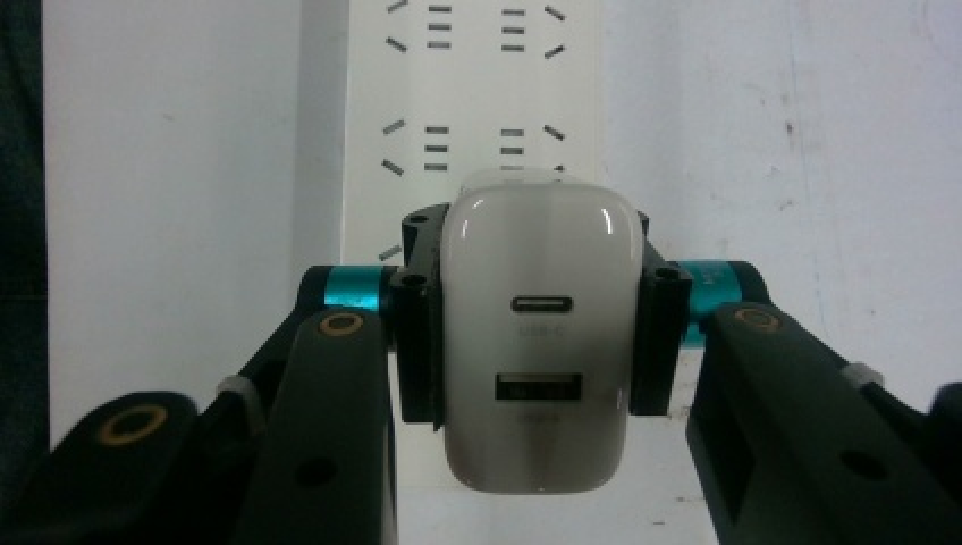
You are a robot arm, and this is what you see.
**Rebuilding this photo as paper cutout layers, should the white USB charger at (536, 341) be placed in front of the strip at (473, 103)?**
yes

**At a constant speed, which of the strip at (473, 103) or the white USB charger at (536, 341) would the camera reach later if heading straight for it?**
the strip

